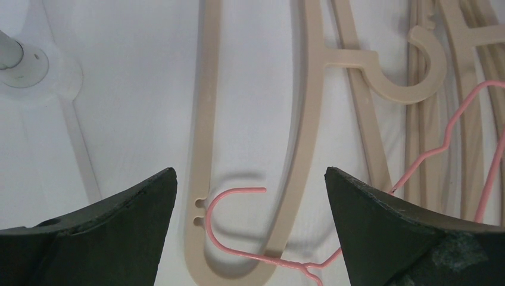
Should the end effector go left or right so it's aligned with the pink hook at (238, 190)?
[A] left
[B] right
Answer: [A] left
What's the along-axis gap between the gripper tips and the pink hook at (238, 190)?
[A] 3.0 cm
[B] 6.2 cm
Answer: [A] 3.0 cm
